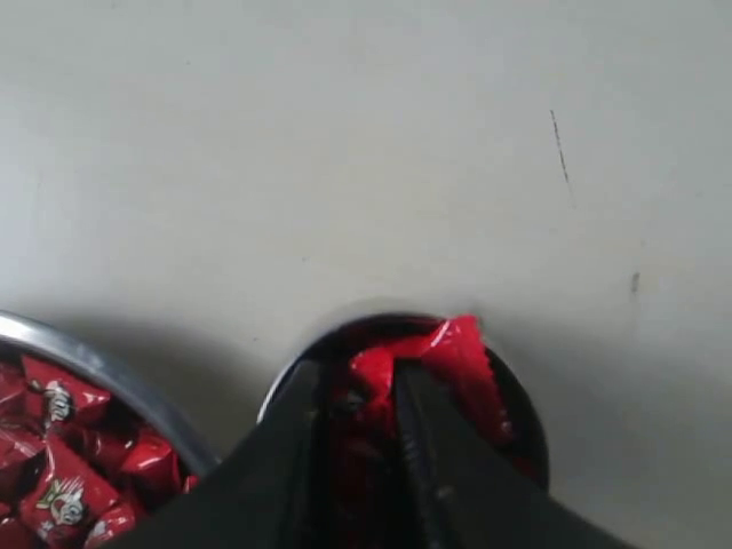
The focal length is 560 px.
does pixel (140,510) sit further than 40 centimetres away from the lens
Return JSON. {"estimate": false}
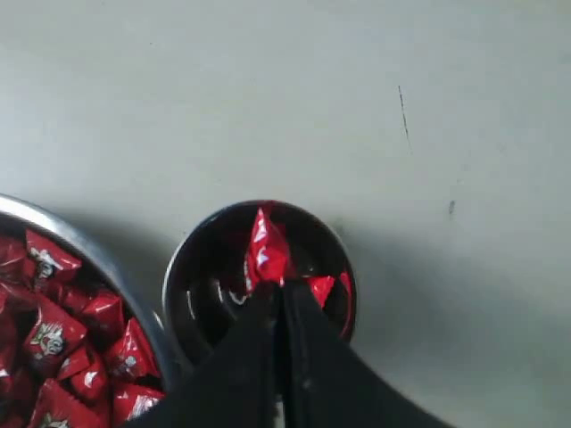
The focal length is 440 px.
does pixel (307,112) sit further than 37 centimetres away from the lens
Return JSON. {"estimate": false}
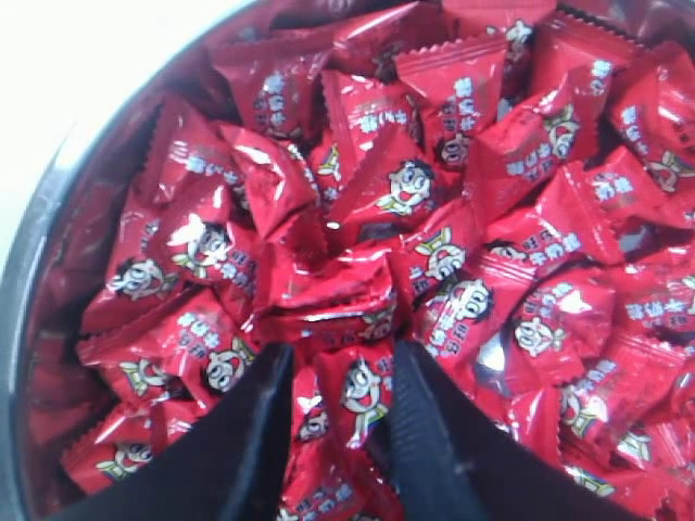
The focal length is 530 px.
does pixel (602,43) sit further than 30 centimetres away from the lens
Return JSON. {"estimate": false}
